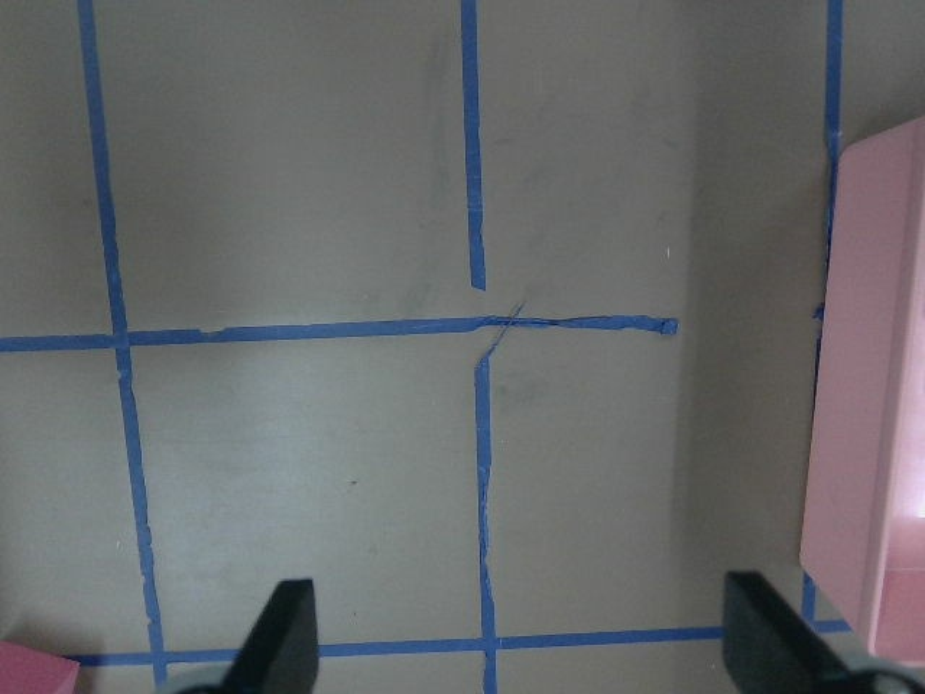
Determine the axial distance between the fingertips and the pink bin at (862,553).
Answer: 0.23 m
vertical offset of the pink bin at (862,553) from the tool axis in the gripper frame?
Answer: 0.09 m down
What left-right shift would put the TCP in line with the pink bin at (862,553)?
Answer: 0.22 m right
